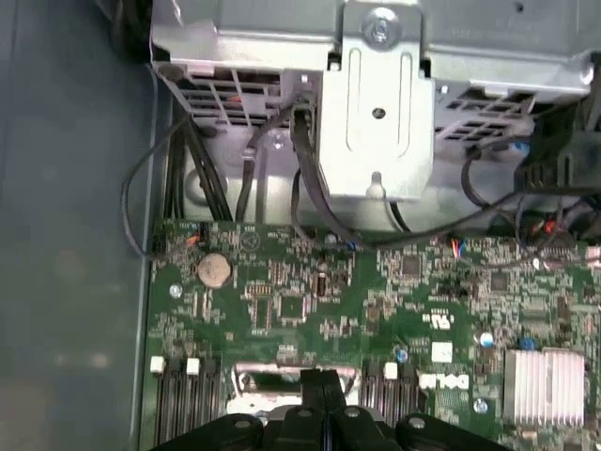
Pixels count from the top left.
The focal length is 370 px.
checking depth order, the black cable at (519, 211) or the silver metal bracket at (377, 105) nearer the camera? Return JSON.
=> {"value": "silver metal bracket"}
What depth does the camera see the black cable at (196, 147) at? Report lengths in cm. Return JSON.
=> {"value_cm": 23.9}
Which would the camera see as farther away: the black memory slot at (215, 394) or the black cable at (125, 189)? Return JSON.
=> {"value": "black memory slot"}
